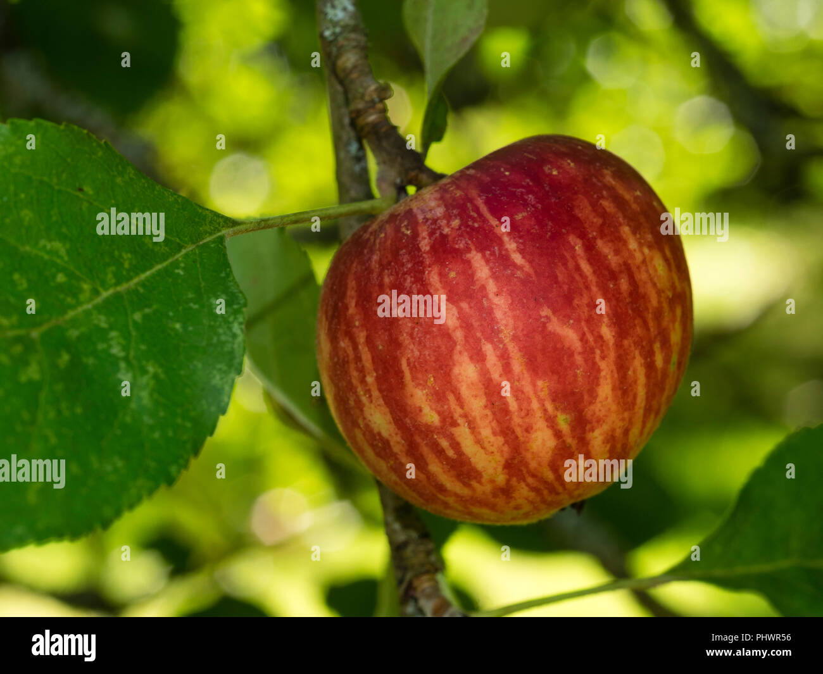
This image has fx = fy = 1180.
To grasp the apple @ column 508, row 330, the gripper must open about 7.2 centimeters.
